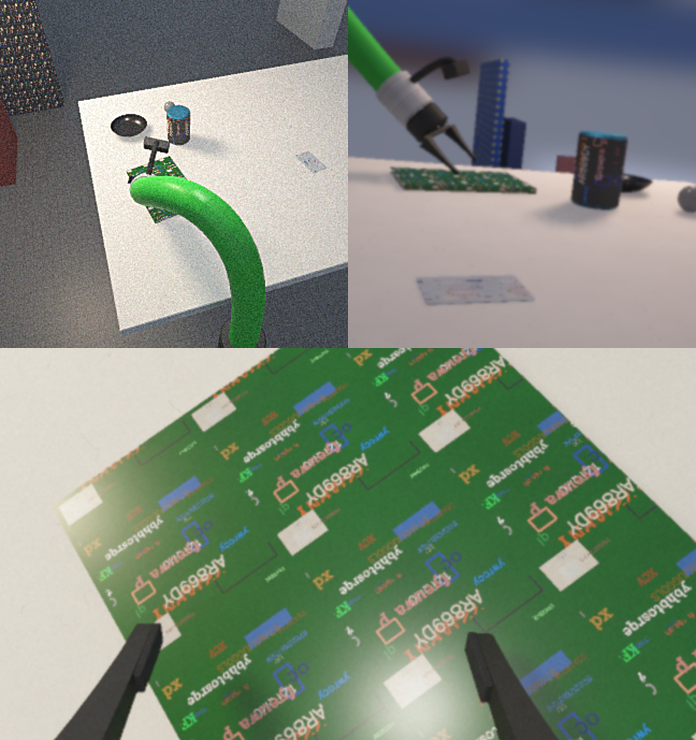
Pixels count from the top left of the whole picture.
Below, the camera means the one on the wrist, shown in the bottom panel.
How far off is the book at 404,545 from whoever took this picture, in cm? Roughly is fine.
17 cm
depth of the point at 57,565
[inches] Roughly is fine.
7 in
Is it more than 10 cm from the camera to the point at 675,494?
yes
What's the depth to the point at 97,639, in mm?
176 mm
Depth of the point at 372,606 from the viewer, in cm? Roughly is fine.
16 cm
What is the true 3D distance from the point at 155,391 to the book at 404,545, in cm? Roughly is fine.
11 cm
